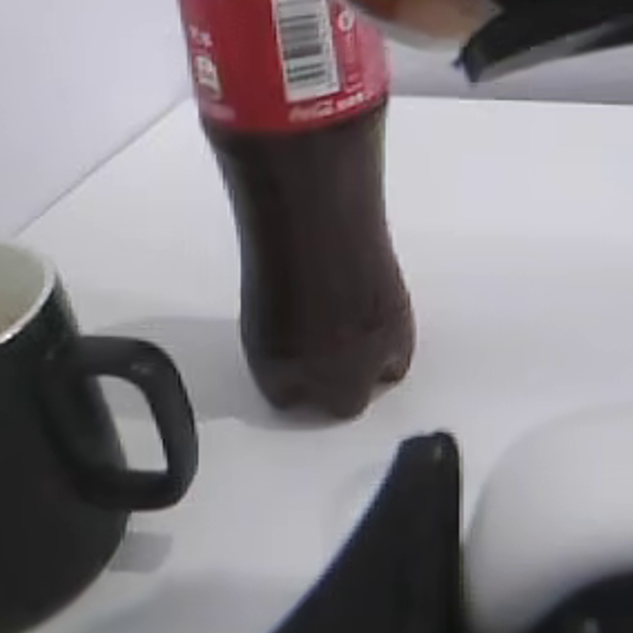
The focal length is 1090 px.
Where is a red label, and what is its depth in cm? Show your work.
Pixel: (288, 61)
Opposite edges: (190, 57), (386, 57)
Apparent size = 386 - 190 = 196 px
Physical size ≈ 5.9 cm
Depth = focal length × physical size / apparent size = 1090 × 5.9 / 196 = 32.8 cm
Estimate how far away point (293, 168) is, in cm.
33.5
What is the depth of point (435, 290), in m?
0.45
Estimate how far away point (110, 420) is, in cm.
32.8
